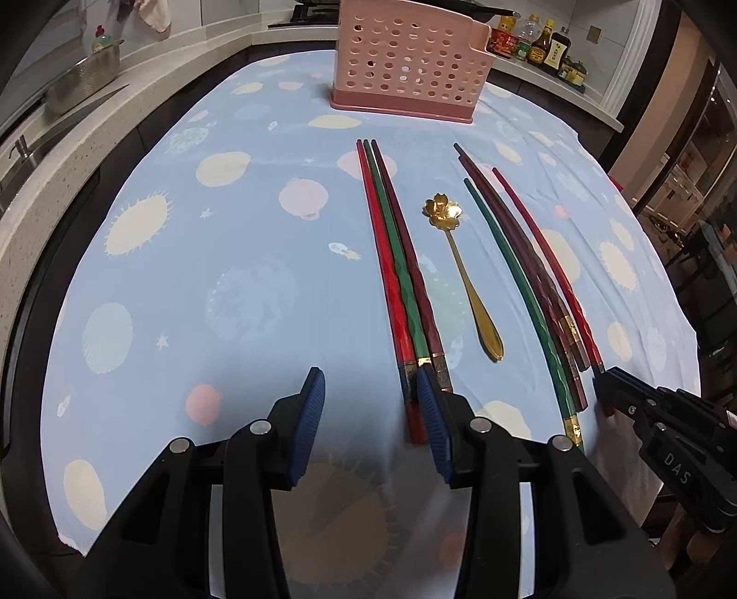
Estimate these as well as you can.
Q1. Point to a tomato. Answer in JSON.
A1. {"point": null}

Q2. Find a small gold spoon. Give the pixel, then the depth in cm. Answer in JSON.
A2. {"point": [465, 277], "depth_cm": 16.7}

